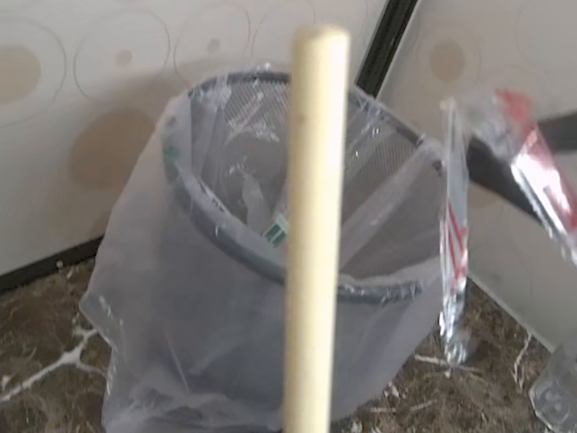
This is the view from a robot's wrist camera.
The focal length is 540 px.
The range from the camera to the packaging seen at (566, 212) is 22 centimeters.
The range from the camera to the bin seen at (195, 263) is 33 centimeters.
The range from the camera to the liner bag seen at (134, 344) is 38 centimeters.
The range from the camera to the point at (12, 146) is 52 centimeters.
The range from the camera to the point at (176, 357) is 37 centimeters.
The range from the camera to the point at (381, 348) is 38 centimeters.
